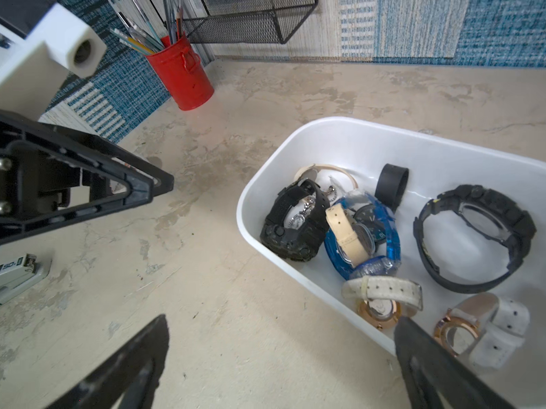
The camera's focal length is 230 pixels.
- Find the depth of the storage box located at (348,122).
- Depth: 24.7 centimeters.
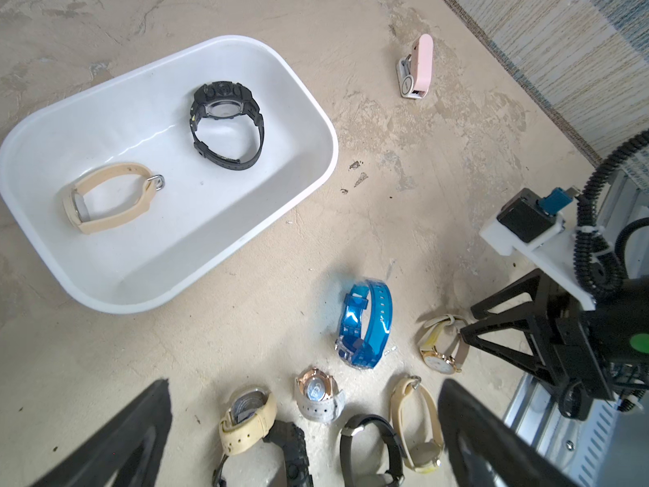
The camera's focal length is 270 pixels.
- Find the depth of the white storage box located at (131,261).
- Depth: 23.3 centimeters.
